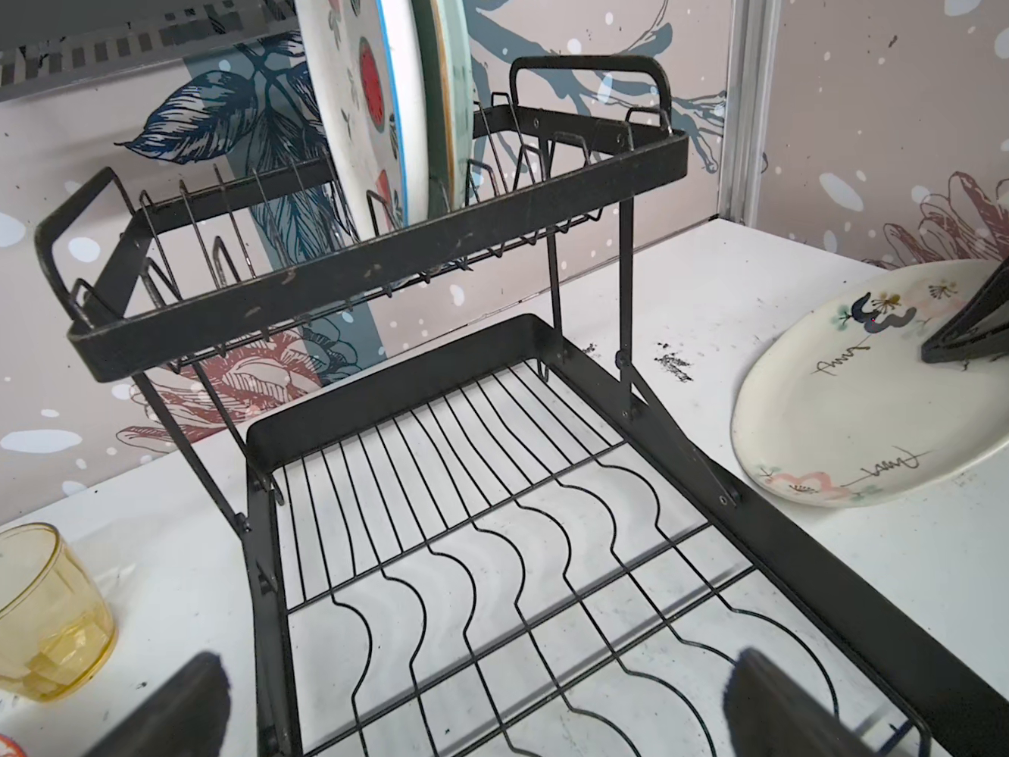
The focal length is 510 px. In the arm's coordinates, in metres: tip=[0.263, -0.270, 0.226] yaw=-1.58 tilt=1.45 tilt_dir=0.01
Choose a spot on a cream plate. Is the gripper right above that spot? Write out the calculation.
Cream plate: pixel (866, 408)
Going straight down, the gripper lands: below the picture
Error right in the picture ≈ 0.271 m
Error up in the picture ≈ 0.252 m
Picture right, in the arm's axes = (cos(yaw), sin(yaw)) = (cos(-1.58), sin(-1.58)) = (-0.009, -1.000)
Picture up, in the arm's axes = (-sin(yaw), cos(yaw)) = (1.000, -0.009)
Move = error right × picture right + error up × picture up = 0.271 × (-0.009, -1.000) + 0.252 × (1.000, -0.009) = (0.250, -0.273) m
Target = tip + move = (0.263, -0.270) + (0.250, -0.273) = (0.513, -0.543) m
Distance to move = √(0.250² + (-0.273)²) = 0.370 m
Lined up (within 0.02 m)? 0.370 ≥ 0.02, so no
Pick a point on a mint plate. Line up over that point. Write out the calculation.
Mint plate: pixel (445, 70)
Going straight down, the gripper lands: below the picture
Error right in the picture ≈ 0.007 m
Error up in the picture ≈ 0.155 m
Picture right, in the arm's axes = (cos(yaw), sin(yaw)) = (cos(-1.58), sin(-1.58)) = (-0.009, -1.000)
Picture up, in the arm's axes = (-sin(yaw), cos(yaw)) = (1.000, -0.009)
Move = error right × picture right + error up × picture up = 0.007 × (-0.009, -1.000) + 0.155 × (1.000, -0.009) = (0.155, -0.008) m
Target = tip + move = (0.263, -0.270) + (0.155, -0.008) = (0.418, -0.278) m
Distance to move = √(0.155² + (-0.008)²) = 0.155 m
Lined up already (within 0.02 m)? 0.155 ≥ 0.02, so no
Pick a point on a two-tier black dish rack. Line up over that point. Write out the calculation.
Two-tier black dish rack: pixel (377, 267)
Going straight down, the gripper lands: below the picture
Error right in the picture ≈ -0.030 m
Error up in the picture ≈ 0.136 m
Picture right, in the arm's axes = (cos(yaw), sin(yaw)) = (cos(-1.58), sin(-1.58)) = (-0.009, -1.000)
Picture up, in the arm's axes = (-sin(yaw), cos(yaw)) = (1.000, -0.009)
Move = error right × picture right + error up × picture up = -0.030 × (-0.009, -1.000) + 0.136 × (1.000, -0.009) = (0.136, 0.029) m
Target = tip + move = (0.263, -0.270) + (0.136, 0.029) = (0.399, -0.241) m
Distance to move = √(0.136² + 0.029²) = 0.139 m
Lined up already (within 0.02 m)? 0.139 ≥ 0.02, so no
